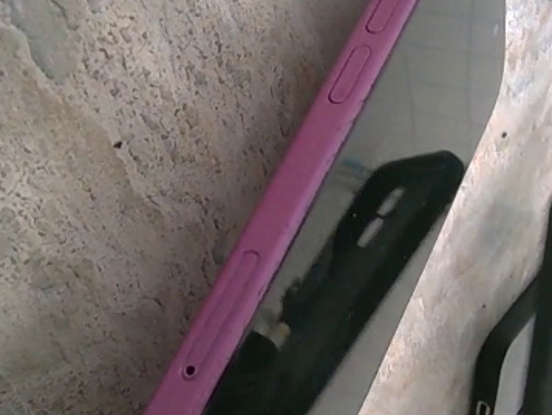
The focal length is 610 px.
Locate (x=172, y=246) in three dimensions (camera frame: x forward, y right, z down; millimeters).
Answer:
(96, -17, 6)

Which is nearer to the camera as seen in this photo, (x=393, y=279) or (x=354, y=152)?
(x=354, y=152)

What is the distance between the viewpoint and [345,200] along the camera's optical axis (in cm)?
9.9

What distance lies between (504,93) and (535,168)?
66 mm

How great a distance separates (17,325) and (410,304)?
0.129m

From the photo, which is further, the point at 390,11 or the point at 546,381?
the point at 546,381

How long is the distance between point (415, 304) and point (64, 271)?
0.417 feet

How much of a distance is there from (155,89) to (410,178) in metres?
0.062

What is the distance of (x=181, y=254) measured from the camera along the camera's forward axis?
0.323ft

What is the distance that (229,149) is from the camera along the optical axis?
10.2 cm

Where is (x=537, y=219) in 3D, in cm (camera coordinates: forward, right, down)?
(27.7, 11.8, 0.6)

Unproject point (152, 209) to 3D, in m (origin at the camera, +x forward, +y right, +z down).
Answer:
(0.091, -0.019, 0.000)

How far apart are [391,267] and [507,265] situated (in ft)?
0.474

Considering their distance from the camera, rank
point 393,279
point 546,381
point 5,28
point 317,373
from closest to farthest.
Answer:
1. point 5,28
2. point 317,373
3. point 393,279
4. point 546,381

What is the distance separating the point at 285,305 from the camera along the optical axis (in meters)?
0.090

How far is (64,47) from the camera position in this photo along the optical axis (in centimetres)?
7.4

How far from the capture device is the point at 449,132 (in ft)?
0.467

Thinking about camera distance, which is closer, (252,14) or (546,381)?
(252,14)

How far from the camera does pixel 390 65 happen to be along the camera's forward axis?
9.9cm

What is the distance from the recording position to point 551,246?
0.677 feet

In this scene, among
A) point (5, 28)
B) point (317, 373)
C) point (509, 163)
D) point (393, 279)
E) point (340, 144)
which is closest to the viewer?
point (5, 28)

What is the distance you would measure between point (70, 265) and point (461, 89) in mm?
98

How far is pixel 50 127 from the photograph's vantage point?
2.96 inches
